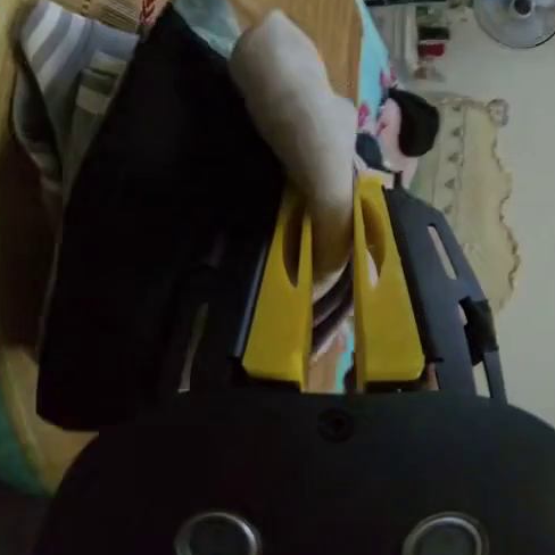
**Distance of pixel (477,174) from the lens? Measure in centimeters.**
Depth: 219.2 cm.

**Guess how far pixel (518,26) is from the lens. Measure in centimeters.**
That's 114.1 cm.

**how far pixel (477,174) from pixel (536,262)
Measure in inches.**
Best guess: 38.1 in.

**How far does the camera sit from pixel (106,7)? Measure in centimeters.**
It's roughly 21.8 cm from the lens.

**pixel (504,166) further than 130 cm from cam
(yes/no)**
yes

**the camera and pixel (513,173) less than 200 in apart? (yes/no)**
yes

